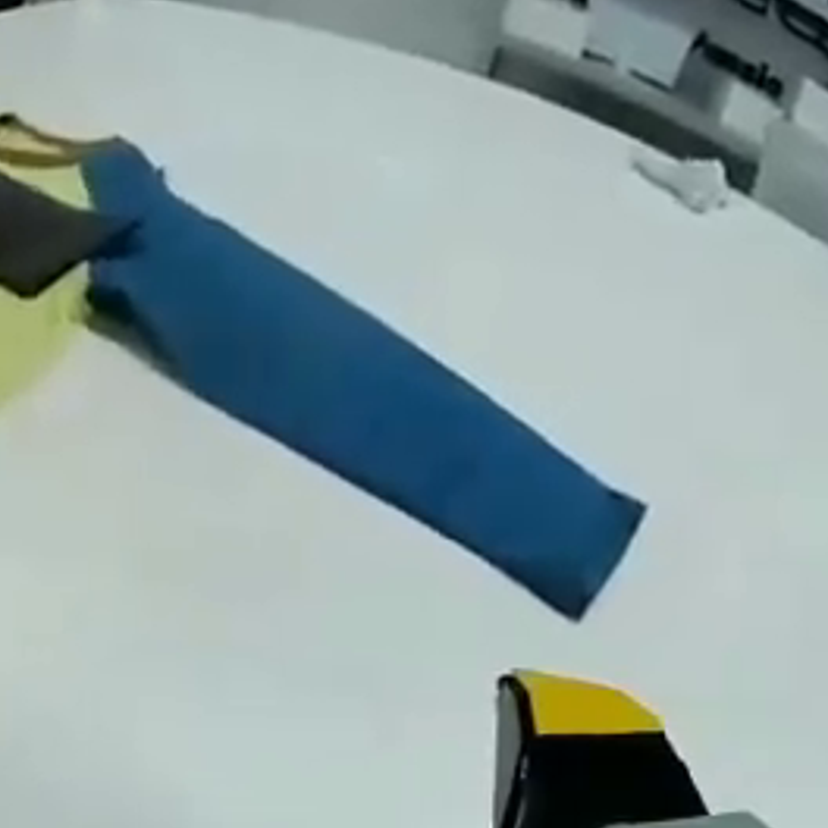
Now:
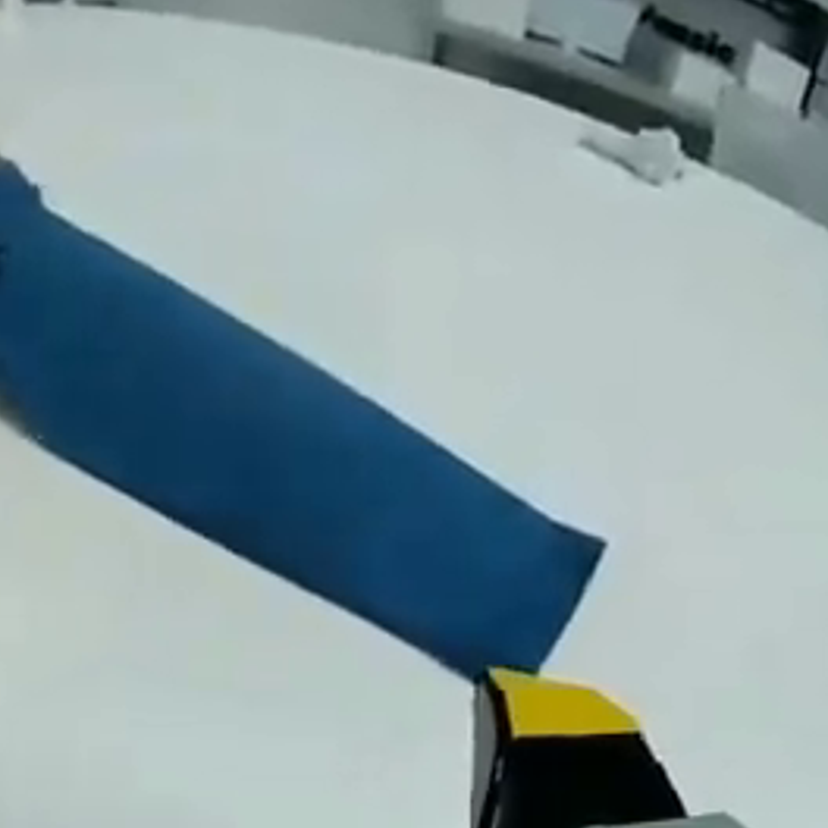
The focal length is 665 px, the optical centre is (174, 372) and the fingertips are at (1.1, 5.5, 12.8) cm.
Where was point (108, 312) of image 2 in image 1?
[240, 283]
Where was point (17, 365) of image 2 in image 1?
[164, 323]
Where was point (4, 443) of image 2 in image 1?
[157, 391]
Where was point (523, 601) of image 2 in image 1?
[581, 545]
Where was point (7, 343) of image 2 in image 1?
[154, 304]
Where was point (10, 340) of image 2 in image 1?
[157, 301]
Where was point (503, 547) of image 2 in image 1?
[565, 502]
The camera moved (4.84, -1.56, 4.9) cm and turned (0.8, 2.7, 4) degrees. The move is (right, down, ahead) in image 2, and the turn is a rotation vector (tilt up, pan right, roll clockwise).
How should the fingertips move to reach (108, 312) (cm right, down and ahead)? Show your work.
Same point in image 1: (240, 283)
Lens distortion: small
With the camera's turn undone = (240, 283) rotated by (-0.8, -2.7, -4) degrees = (202, 289)
Parallax in x = 202 − 108 = 94 px
Pixels from centre = 202 − 174 = 28 px
Depth = (focal length × move right − pixels from centre × move ahead) ÷ parallax = (665 × 4.84 − 28 × 4.9) ÷ 94 = (3218.6 − 137.2) ÷ 94 = 3081.4 ÷ 94 = 32.8 cm
Right of the camera = (x − centre x) × depth ÷ focal length = (108 − 174) × 32.8 ÷ 665 = -3.3 cm
Down from the camera = (y − centre y) × depth ÷ focal length = (312 − 372) × 32.8 ÷ 665 = -3.0 cm
Offset = (right, down, depth) − fingertips = (-3.3, -3.0, 32.8) − (1.1, 5.5, 12.8) = (-4.4, -8.5, 20.0) cm
Would closing now pinch that exact spot? no
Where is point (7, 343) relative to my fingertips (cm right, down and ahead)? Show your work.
Same point in image 1: (154, 304)
Lens distortion: small
With the camera's turn undone = (154, 304) rotated by (-0.8, -2.7, -4) degrees = (118, 316)
Parallax in x = 118 − 7 = 111 px
Pixels from centre = 118 − 174 = -56 px
Depth = (focal length × move right − pixels from centre × move ahead) ÷ parallax = (665 × 4.84 − (-56) × 4.9) ÷ 111 = (3218.6 − (-274.4)) ÷ 111 = 3493 ÷ 111 = 31.5 cm
Right of the camera = (x − centre x) × depth ÷ focal length = (7 − 174) × 31.5 ÷ 665 = -7.9 cm
Down from the camera = (y − centre y) × depth ÷ focal length = (343 − 372) × 31.5 ÷ 665 = -1.4 cm
Offset = (right, down, depth) − fingertips = (-7.9, -1.4, 31.5) − (1.1, 5.5, 12.8) = (-9.0, -6.9, 18.7) cm
Would closing now pinch that exact spot? no
